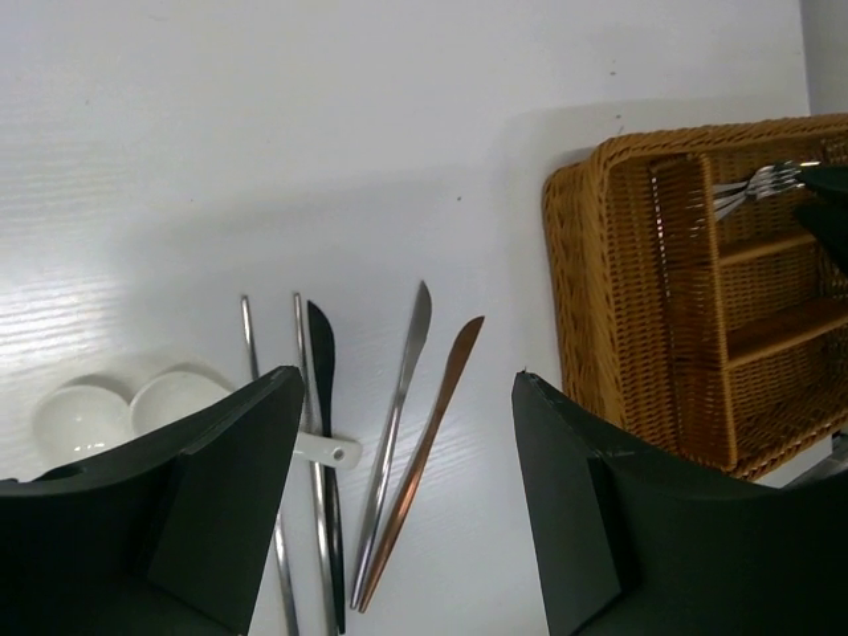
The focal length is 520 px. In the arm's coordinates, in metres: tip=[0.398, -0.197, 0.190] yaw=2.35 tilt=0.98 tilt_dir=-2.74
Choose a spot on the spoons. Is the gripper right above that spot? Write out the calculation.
Spoons: pixel (122, 418)
Going straight down, the gripper lands at: (271, 349)
Gap right in the image ≈ -0.075 m
Gap up in the image ≈ -0.033 m
Image right, in the arm's axes = (cos(yaw), sin(yaw)) = (cos(2.35), sin(2.35)) = (-0.703, 0.711)
Image up, in the arm's axes = (-sin(yaw), cos(yaw)) = (-0.711, -0.703)
Move = gap right * image right + gap up * image up = -0.075 * (-0.703, 0.711) + (-0.033) * (-0.711, -0.703) = (0.076, -0.030) m
New position = tip + move = (0.398, -0.197) + (0.076, -0.030) = (0.474, -0.227) m
Distance to move = sqrt(0.076^2 + (-0.030)^2) = 0.082 m
Lined up (within 0.02 m)? 0.082 >= 0.02, so no
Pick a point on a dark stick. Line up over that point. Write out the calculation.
Dark stick: pixel (322, 357)
Going straight down, the gripper lands at: (271, 349)
Gap right in the image ≈ 0.031 m
Gap up in the image ≈ -0.005 m
Image right, in the arm's axes = (cos(yaw), sin(yaw)) = (cos(2.35), sin(2.35)) = (-0.703, 0.711)
Image up, in the arm's axes = (-sin(yaw), cos(yaw)) = (-0.711, -0.703)
Move = gap right * image right + gap up * image up = 0.031 * (-0.703, 0.711) + (-0.005) * (-0.711, -0.703) = (-0.018, 0.026) m
New position = tip + move = (0.398, -0.197) + (-0.018, 0.026) = (0.380, -0.171) m
Distance to move = sqrt((-0.018)^2 + 0.026^2) = 0.032 m
Lined up before moving (within 0.02 m)? 0.032 >= 0.02, so no
